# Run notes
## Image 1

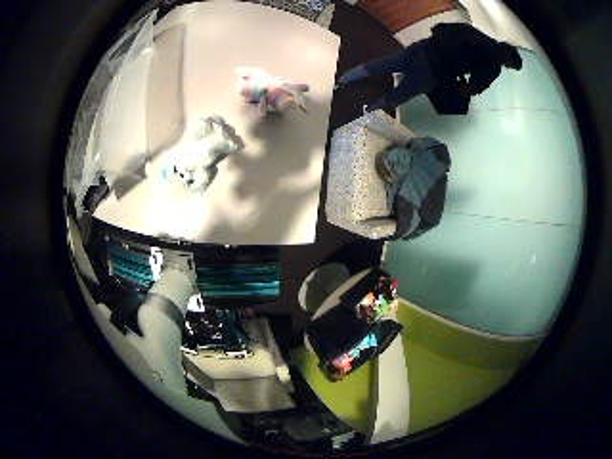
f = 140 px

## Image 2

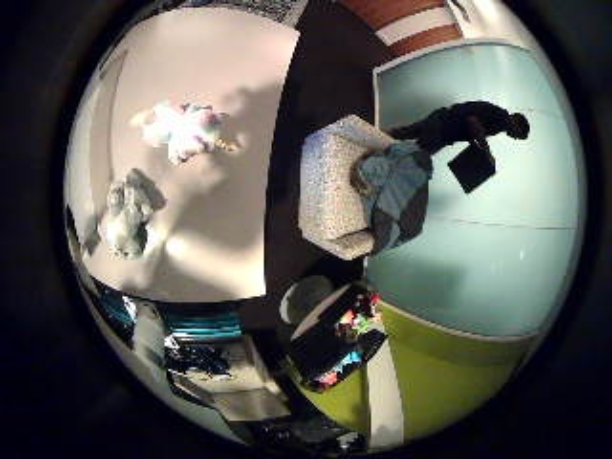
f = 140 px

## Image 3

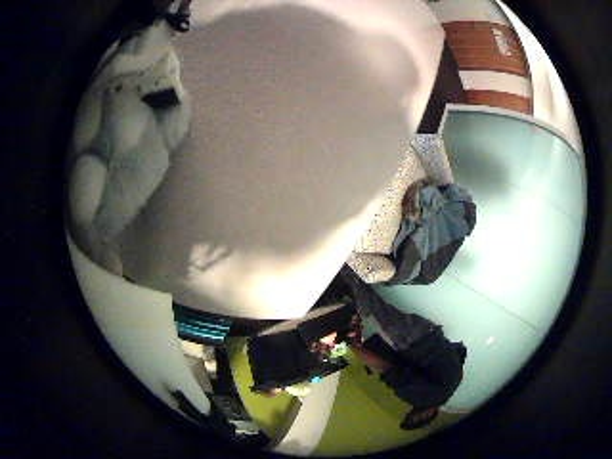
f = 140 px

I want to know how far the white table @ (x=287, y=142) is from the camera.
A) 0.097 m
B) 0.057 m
A
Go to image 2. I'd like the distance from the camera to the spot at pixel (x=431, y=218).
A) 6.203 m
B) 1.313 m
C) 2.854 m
B
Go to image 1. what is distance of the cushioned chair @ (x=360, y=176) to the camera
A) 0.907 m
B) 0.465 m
A
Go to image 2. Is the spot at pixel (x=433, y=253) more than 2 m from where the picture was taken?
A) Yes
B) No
B
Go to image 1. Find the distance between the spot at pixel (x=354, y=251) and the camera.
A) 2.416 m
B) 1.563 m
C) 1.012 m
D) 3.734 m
B
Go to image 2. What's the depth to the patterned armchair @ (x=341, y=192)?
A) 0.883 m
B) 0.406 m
A
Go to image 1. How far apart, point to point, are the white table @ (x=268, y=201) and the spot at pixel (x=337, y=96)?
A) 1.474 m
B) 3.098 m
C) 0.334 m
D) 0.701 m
A
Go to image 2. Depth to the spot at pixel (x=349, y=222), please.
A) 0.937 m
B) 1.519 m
A
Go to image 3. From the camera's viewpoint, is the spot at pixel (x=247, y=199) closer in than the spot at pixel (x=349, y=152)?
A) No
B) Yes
B
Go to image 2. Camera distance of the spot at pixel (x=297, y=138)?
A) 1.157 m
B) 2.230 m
A
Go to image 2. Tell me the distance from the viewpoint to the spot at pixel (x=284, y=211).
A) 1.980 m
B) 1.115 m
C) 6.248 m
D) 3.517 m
B
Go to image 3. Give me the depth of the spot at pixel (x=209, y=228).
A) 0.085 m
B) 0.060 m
A
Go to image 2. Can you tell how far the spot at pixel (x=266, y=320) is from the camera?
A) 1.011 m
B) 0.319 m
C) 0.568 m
A
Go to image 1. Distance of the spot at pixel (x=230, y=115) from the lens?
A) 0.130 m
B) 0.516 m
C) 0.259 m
C
